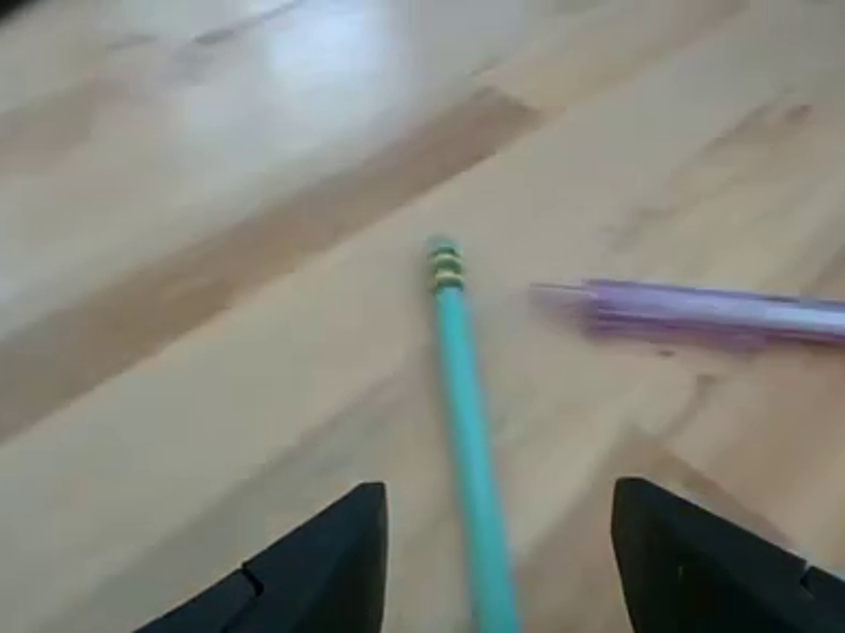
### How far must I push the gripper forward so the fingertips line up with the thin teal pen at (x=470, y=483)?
3.1 cm ahead.

